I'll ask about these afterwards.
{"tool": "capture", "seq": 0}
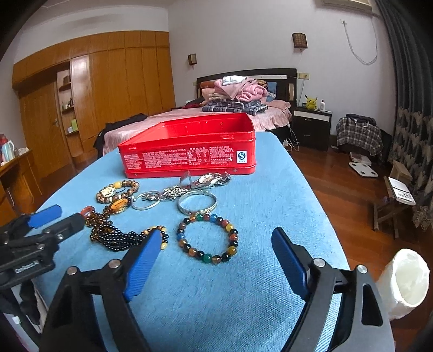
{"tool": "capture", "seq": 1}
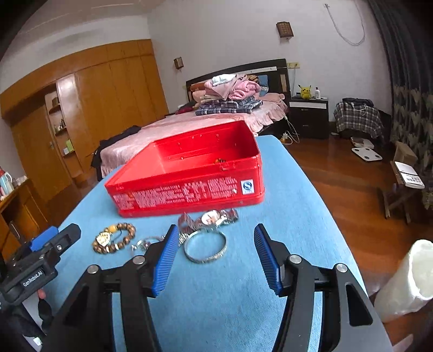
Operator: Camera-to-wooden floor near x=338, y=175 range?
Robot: Approx. 101.8 cm
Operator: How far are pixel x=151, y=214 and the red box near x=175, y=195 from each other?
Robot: Approx. 6.2 cm
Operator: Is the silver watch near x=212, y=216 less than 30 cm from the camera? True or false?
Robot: True
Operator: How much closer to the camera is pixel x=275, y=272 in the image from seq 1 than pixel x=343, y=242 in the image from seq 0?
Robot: 57.3 cm
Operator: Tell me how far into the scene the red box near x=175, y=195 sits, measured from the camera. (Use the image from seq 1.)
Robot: Approx. 22.0 cm
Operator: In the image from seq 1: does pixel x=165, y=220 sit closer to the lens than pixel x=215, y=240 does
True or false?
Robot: False
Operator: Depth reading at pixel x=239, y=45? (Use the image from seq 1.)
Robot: Approx. 186.4 cm
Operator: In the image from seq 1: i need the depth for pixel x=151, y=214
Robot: Approx. 24.4 cm
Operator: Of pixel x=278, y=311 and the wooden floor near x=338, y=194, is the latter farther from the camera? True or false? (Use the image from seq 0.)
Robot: True
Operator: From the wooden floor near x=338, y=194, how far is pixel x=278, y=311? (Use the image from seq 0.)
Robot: Approx. 122.0 cm
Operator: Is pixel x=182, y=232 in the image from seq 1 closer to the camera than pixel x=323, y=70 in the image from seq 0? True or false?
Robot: True
